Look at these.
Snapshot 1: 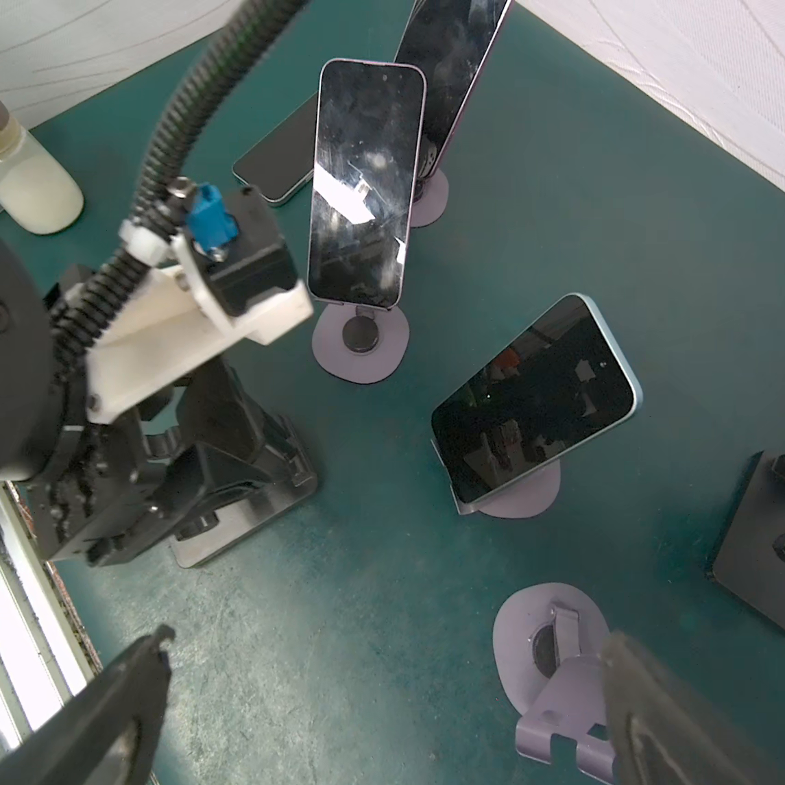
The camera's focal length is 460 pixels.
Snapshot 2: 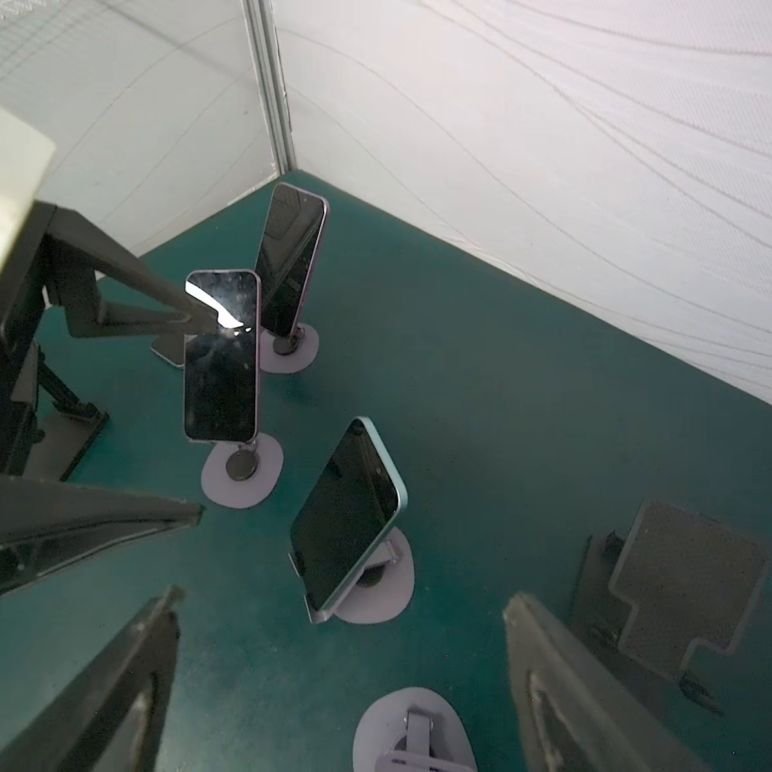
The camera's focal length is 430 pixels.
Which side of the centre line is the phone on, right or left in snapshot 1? Right
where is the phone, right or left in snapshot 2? Left
